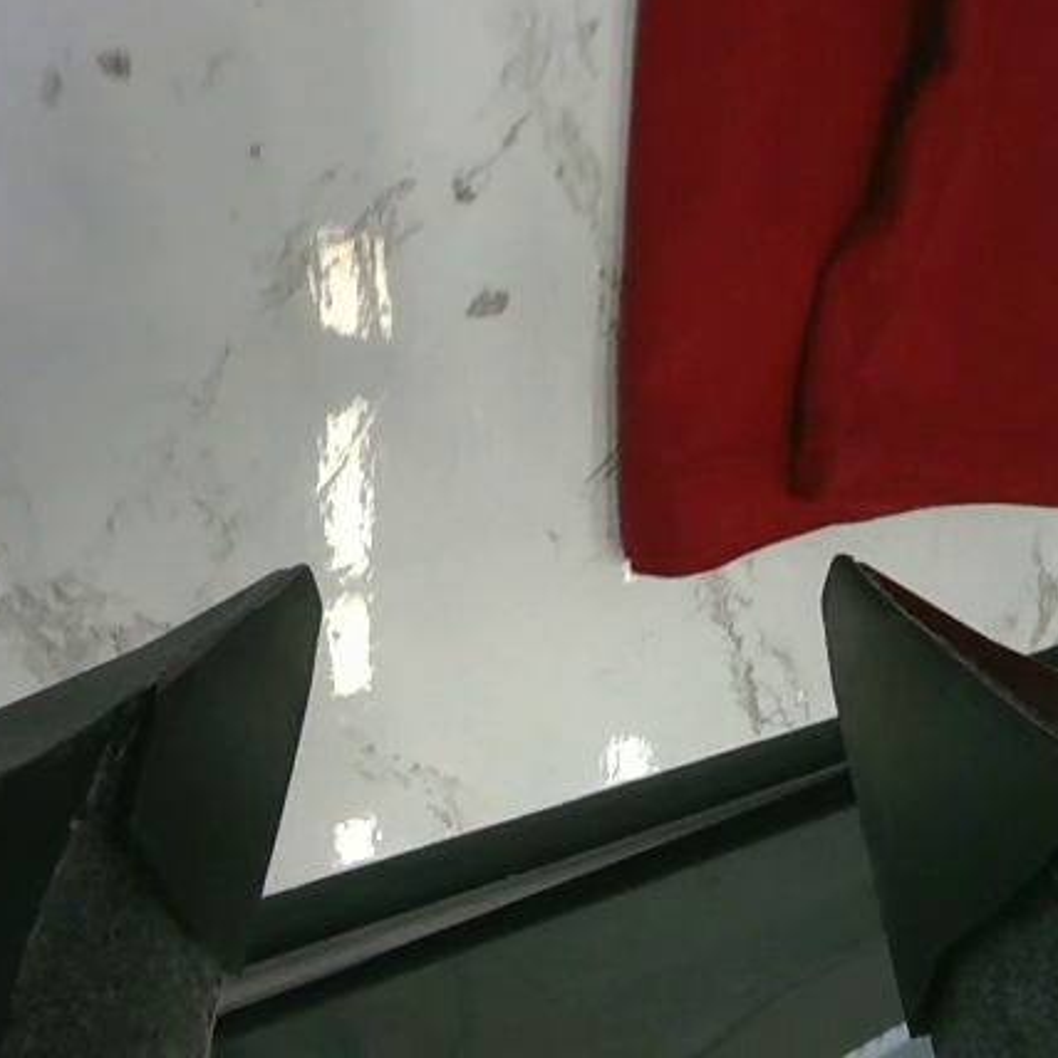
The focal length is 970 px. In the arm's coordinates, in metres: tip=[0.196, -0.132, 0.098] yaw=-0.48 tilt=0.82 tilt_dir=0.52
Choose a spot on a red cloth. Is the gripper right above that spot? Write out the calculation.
Red cloth: pixel (895, 65)
Where the gripper would land: (385, 484)
Gap right in the image ≈ 0.137 m
Gap up in the image ≈ 0.098 m
Image right, in the arm's axes = (cos(yaw), sin(yaw)) = (cos(-0.48), sin(-0.48)) = (0.887, -0.462)
Image up, in the arm's axes = (-sin(yaw), cos(yaw)) = (0.462, 0.887)
Move = gap right × image right + gap up × image up = 0.137 × (0.887, -0.462) + 0.098 × (0.462, 0.887) = (0.167, 0.024) m
New position = tip + move = (0.196, -0.132) + (0.167, 0.024) = (0.363, -0.108) m
Distance to move = √(0.167² + 0.024²) = 0.169 m
Lined up (within 0.02 m)? 0.169 ≥ 0.02, so no
